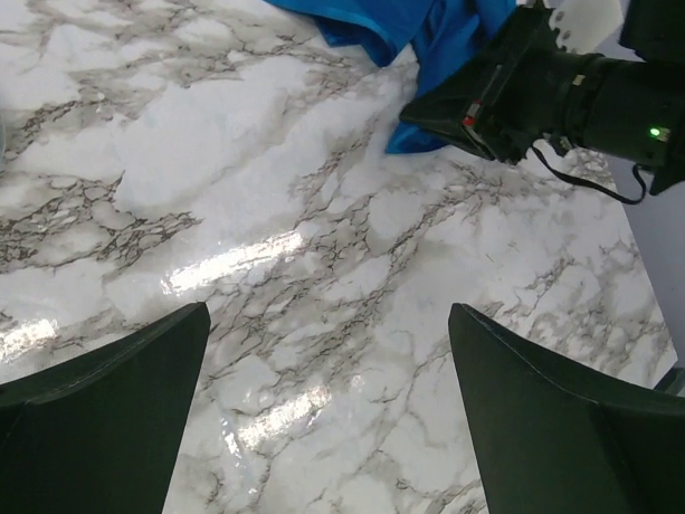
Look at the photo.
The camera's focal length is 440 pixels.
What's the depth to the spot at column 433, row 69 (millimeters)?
~426 mm.
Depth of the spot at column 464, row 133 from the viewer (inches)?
~12.9 in.
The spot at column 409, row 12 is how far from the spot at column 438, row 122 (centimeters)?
~15.8 cm.
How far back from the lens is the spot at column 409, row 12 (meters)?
~0.426 m.
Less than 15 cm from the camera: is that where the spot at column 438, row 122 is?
No.
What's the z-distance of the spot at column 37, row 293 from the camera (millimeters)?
~255 mm.
